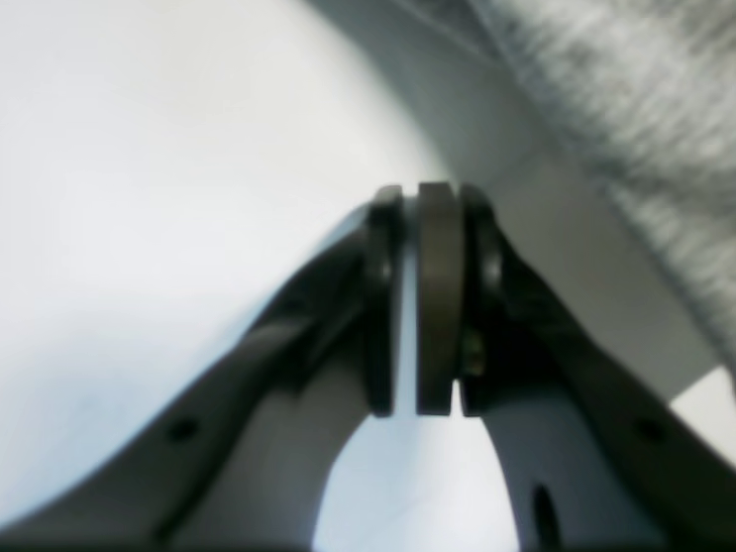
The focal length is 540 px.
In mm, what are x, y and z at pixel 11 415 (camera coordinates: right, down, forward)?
(-89, 35, 146)

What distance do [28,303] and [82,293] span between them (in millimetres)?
13

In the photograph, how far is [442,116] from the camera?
0.121 meters

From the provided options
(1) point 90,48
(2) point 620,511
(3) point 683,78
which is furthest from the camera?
(1) point 90,48

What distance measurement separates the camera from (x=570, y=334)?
7.5cm

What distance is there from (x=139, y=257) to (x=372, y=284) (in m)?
0.071

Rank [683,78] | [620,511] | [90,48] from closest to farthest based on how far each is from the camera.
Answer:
[620,511] < [683,78] < [90,48]

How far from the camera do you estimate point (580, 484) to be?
64 mm

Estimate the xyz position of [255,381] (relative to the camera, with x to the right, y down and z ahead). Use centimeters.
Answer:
(-1.4, 1.3, 7.0)

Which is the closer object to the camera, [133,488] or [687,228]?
[133,488]

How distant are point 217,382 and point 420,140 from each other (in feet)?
0.249

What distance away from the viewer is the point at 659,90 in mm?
80

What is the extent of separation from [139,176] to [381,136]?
0.185 ft

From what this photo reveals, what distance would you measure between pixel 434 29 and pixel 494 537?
137mm

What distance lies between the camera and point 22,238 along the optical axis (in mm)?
132

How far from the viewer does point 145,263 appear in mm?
134

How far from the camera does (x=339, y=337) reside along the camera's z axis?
0.082m

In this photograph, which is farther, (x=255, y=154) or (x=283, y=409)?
(x=255, y=154)

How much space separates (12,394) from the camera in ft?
0.474

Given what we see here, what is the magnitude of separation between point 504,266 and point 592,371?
0.027 metres

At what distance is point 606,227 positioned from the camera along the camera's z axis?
0.127 metres

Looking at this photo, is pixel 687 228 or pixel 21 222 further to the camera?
pixel 21 222

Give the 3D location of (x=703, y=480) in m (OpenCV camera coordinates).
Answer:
(0.035, 0.021, 0.053)
